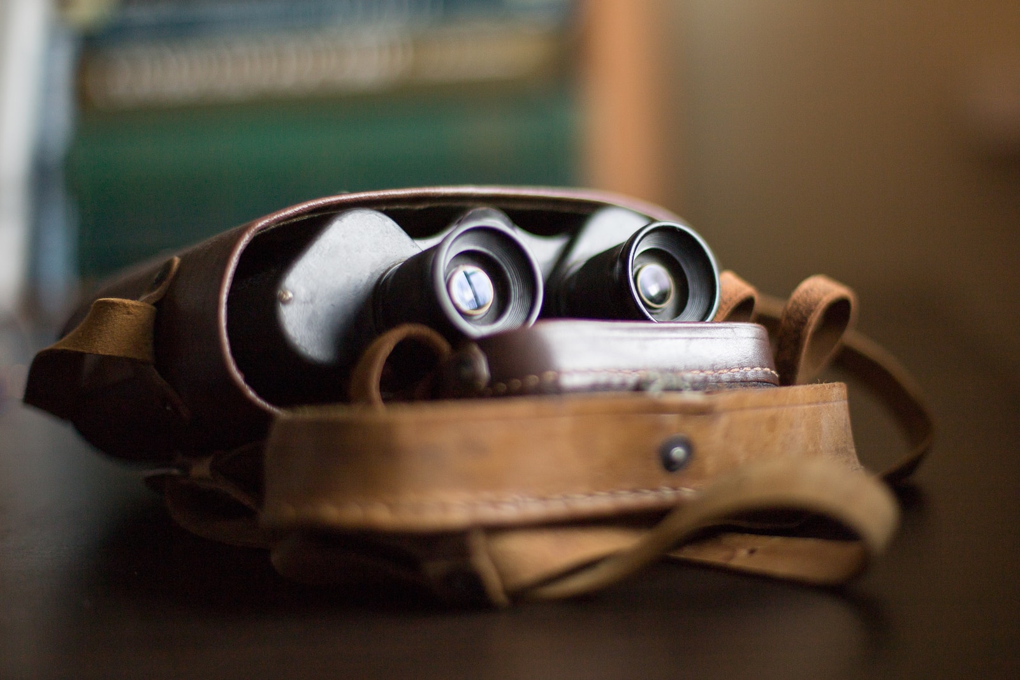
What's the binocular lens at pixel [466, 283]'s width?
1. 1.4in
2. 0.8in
1. 1.4in

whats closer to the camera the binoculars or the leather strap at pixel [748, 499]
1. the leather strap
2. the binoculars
1. the leather strap

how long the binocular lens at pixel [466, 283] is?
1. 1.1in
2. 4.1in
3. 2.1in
3. 2.1in

